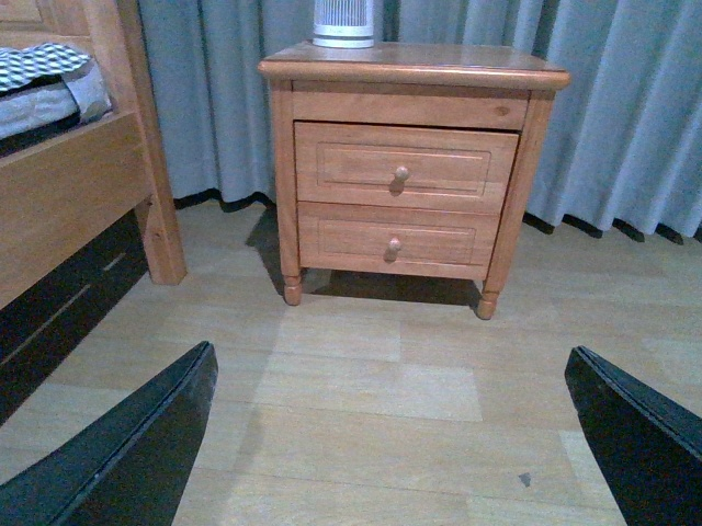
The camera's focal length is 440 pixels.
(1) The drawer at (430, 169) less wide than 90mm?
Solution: no
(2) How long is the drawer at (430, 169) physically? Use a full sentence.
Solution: The physical length of the drawer at (430, 169) comes to roughly 356mm.
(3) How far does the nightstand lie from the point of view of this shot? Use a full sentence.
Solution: Relative to the camera, the nightstand sits at a depth of 716mm.
